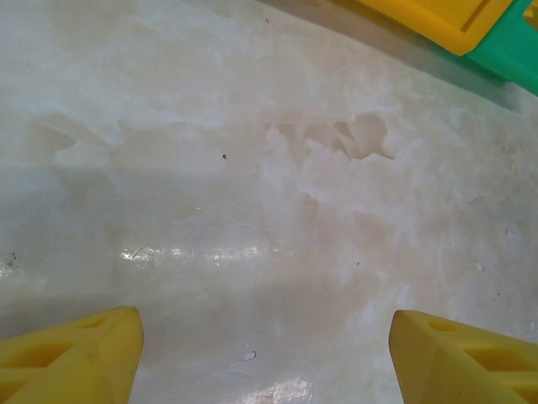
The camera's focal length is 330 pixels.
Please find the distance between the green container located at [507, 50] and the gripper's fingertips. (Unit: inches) 9.0
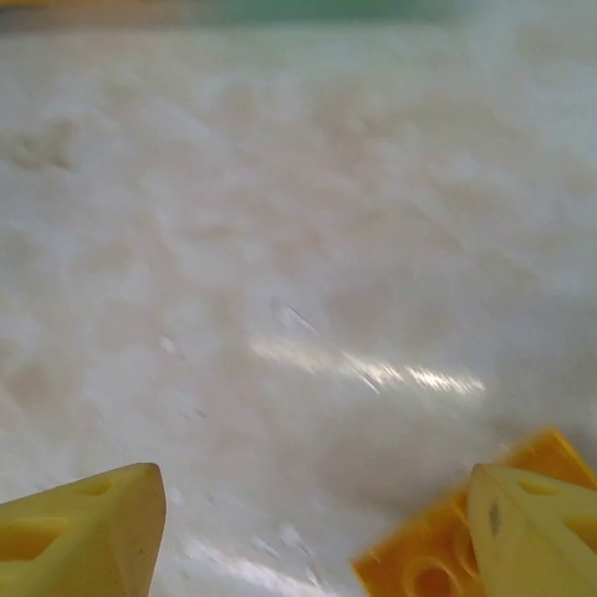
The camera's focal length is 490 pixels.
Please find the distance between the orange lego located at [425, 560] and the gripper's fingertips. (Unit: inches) 1.8
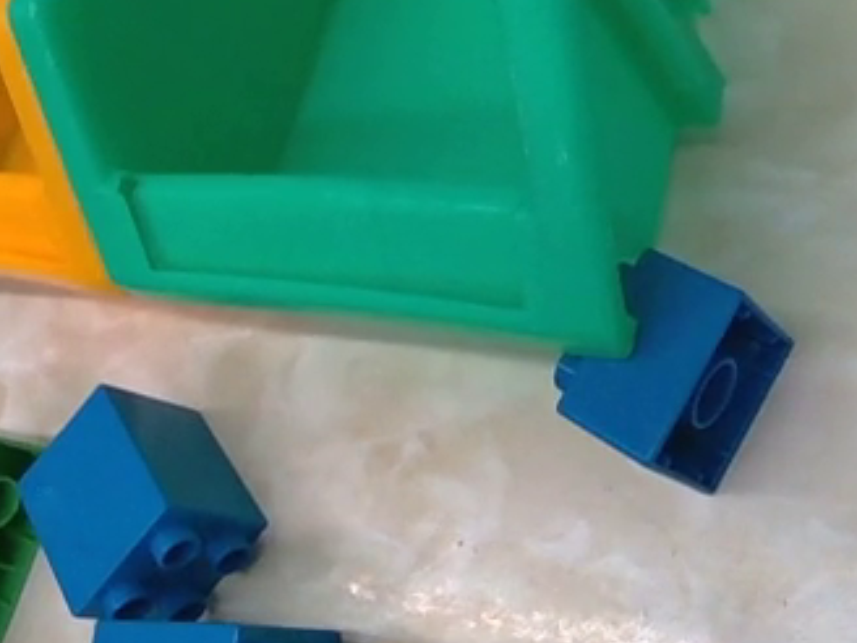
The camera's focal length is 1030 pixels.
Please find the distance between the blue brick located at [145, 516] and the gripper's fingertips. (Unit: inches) 5.3
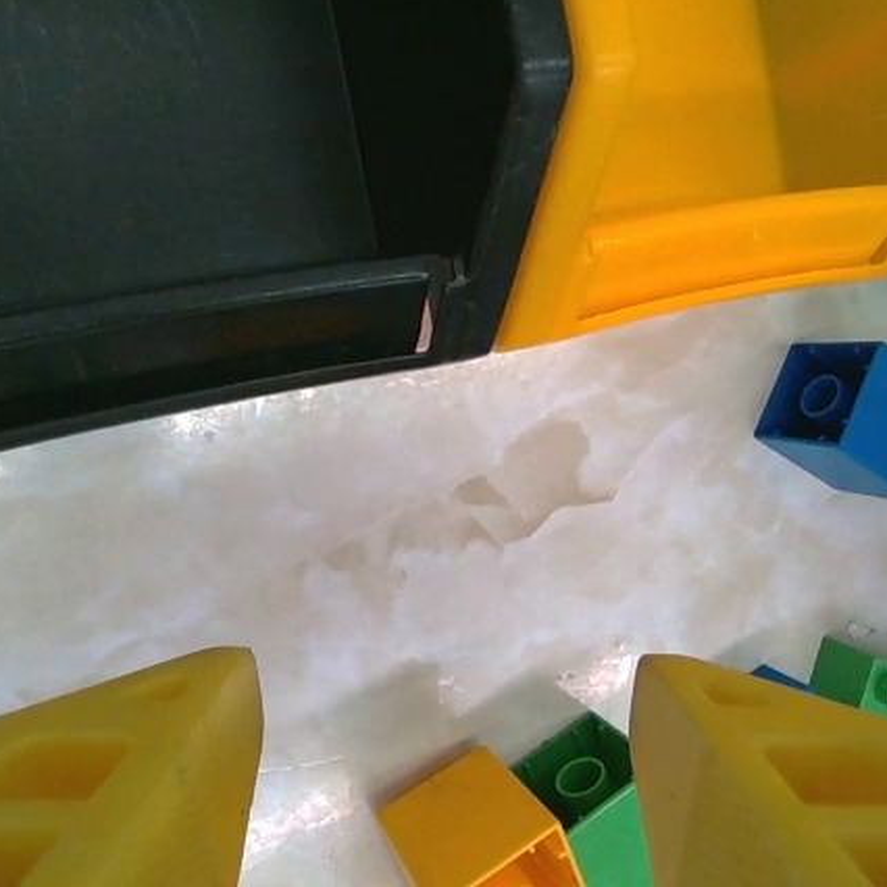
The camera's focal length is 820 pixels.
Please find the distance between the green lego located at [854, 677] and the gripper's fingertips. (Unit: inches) 7.7
